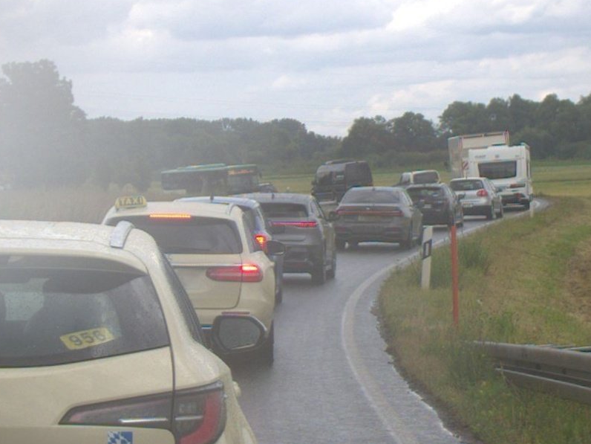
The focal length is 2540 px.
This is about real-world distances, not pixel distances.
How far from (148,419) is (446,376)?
45.0 feet

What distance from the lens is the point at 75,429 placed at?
6.83 m

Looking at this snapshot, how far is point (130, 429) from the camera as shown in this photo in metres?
6.89

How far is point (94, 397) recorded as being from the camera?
6.88m

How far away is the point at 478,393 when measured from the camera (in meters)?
18.9

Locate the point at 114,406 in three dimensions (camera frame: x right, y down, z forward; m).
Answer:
(-0.49, 0.50, 6.89)

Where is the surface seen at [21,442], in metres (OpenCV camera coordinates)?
(-0.74, 0.59, 6.79)

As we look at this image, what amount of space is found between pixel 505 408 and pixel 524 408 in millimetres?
278

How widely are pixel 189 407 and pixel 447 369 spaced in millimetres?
14433

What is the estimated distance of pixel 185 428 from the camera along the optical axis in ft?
22.7

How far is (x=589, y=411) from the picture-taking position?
16280 millimetres

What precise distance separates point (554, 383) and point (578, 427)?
173cm

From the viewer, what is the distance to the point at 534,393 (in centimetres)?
1859

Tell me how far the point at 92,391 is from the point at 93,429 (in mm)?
120

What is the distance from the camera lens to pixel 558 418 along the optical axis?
16108 millimetres

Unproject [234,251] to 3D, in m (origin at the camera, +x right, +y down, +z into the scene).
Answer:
(-0.52, 0.25, 22.02)

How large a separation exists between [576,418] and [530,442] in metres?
0.97

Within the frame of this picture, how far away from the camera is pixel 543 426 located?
1598 cm
